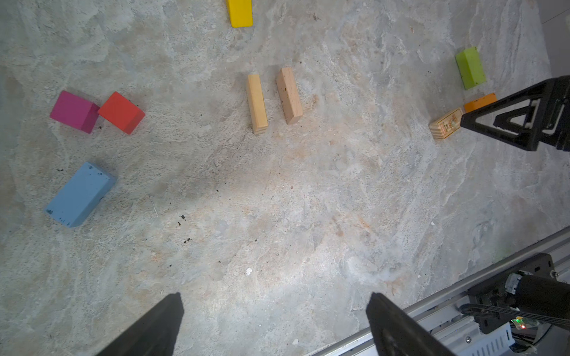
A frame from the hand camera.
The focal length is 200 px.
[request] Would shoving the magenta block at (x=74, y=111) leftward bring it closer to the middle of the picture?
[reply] No.
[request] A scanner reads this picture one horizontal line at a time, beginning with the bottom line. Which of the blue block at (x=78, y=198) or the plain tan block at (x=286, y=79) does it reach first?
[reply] The blue block.
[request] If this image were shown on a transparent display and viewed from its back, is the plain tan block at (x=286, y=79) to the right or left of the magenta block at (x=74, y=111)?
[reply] Left.
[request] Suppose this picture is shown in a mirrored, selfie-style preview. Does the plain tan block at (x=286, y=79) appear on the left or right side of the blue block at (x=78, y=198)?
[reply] Left.
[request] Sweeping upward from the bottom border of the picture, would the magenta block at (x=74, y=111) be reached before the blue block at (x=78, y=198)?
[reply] No.
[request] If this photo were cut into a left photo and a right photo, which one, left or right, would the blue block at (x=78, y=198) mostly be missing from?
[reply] Right.
